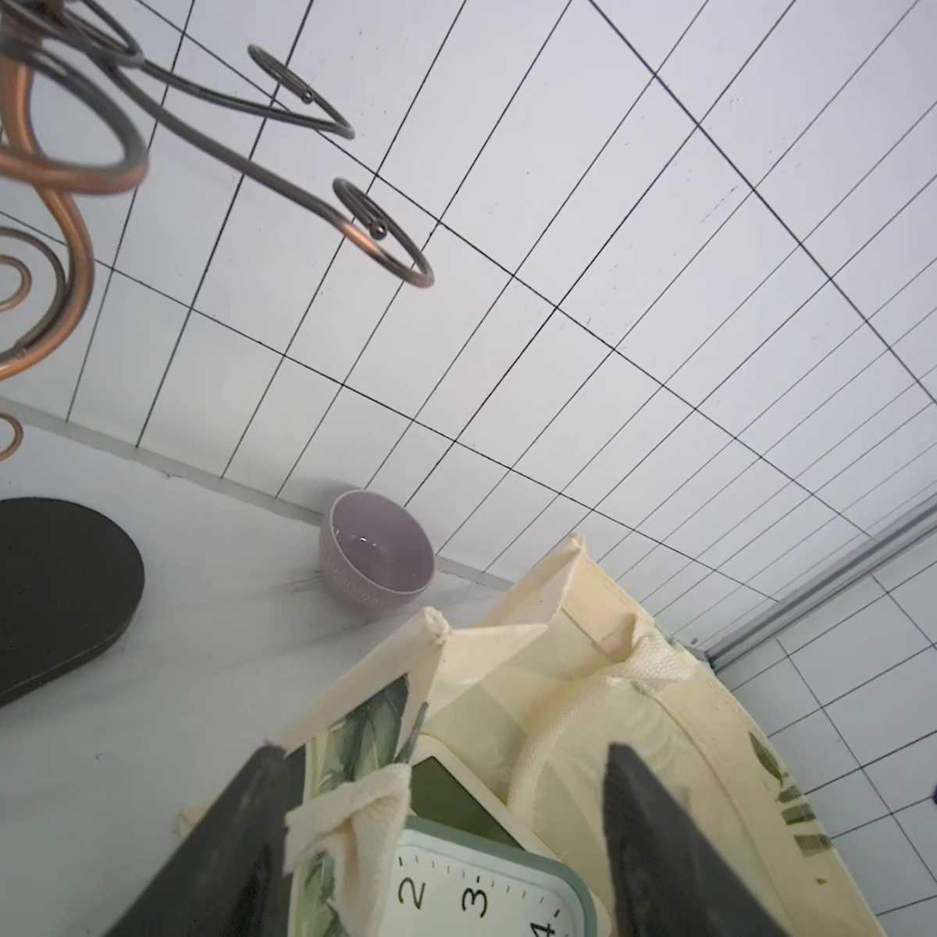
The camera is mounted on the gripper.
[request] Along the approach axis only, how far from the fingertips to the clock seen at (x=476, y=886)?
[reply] 6.3 cm in the pointing direction.
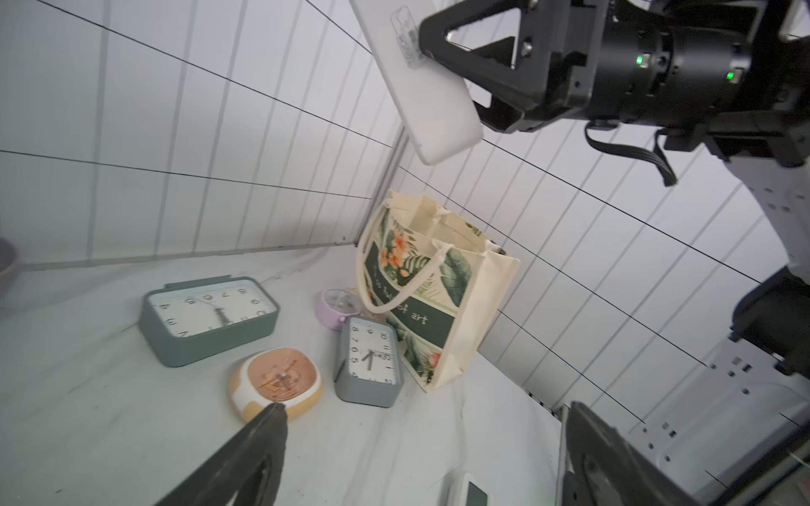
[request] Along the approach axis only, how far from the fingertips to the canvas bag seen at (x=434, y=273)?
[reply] 35.4 cm in the pointing direction.
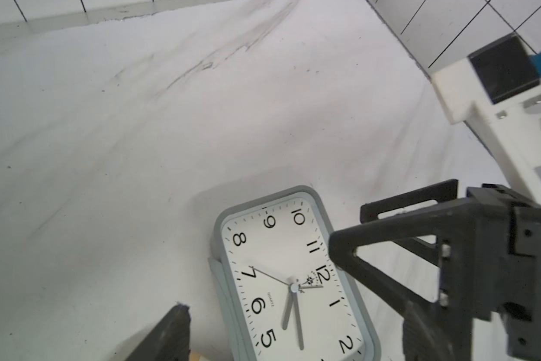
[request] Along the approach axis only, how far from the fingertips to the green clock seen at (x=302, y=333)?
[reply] 7.0 cm in the pointing direction.
